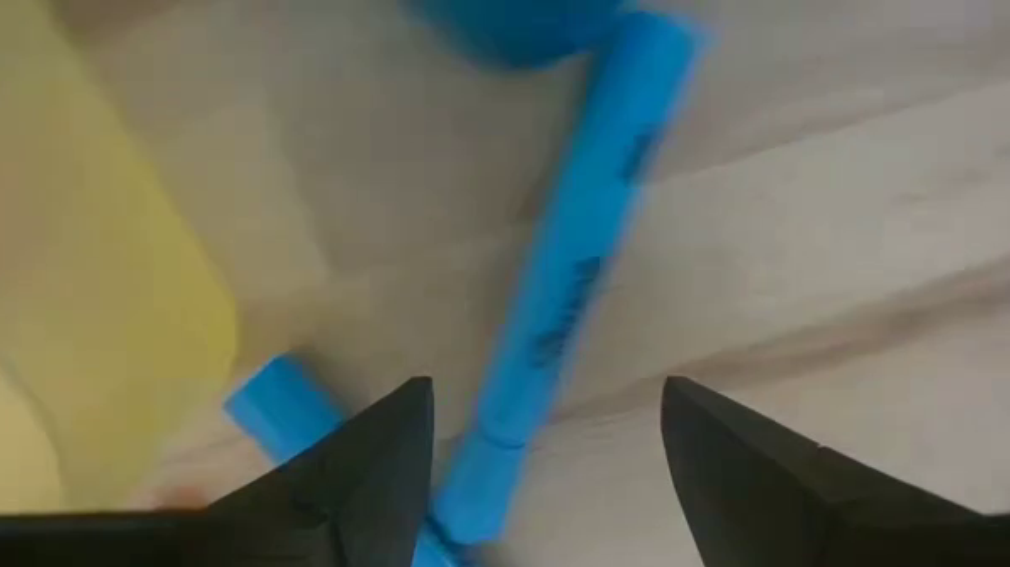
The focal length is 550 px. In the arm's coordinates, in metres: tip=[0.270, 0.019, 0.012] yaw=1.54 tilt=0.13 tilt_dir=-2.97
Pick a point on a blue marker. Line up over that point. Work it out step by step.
Blue marker: pixel (564, 304)
Where the gripper would land: (549, 377)
Offset right in the picture ≈ 0.003 m
Offset up in the picture ≈ 0.016 m
Picture right, in the arm's axes = (cos(yaw), sin(yaw)) = (cos(1.54), sin(1.54)) = (0.031, 1.000)
Picture up, in the arm's axes = (-sin(yaw), cos(yaw)) = (-1.000, 0.031)
Move = offset right × picture right + offset up × picture up = 0.003 × (0.031, 1.000) + 0.016 × (-1.000, 0.031) = (-0.016, 0.003) m
Goal = tip + move = (0.270, 0.019) + (-0.016, 0.003) = (0.254, 0.022) m
Distance to move = √((-0.016)² + 0.003²) = 0.016 m
Already lined up (within 0.02 m)? 0.016 < 0.02, so yes
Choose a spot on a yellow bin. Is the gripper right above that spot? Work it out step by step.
Yellow bin: pixel (83, 287)
Where the gripper would land: (549, 377)
Offset right in the picture ≈ -0.115 m
Offset up in the picture ≈ 0.016 m
Picture right, in the arm's axes = (cos(yaw), sin(yaw)) = (cos(1.54), sin(1.54)) = (0.031, 1.000)
Picture up, in the arm's axes = (-sin(yaw), cos(yaw)) = (-1.000, 0.031)
Move = offset right × picture right + offset up × picture up = -0.115 × (0.031, 1.000) + 0.016 × (-1.000, 0.031) = (-0.020, -0.115) m
Goal = tip + move = (0.270, 0.019) + (-0.020, -0.115) = (0.250, -0.096) m
Distance to move = √((-0.020)² + (-0.115)²) = 0.117 m
Lined up (within 0.02 m)? 0.117 ≥ 0.02, so no
